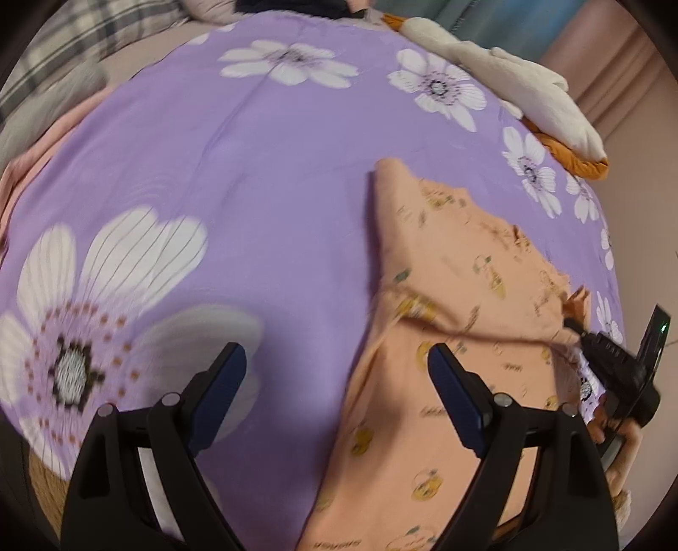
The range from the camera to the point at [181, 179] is 16.7 cm.
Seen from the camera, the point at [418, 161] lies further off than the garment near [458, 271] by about 7.9 cm.
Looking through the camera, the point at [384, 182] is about 19.9 cm away.
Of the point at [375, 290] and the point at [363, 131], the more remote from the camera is the point at [363, 131].
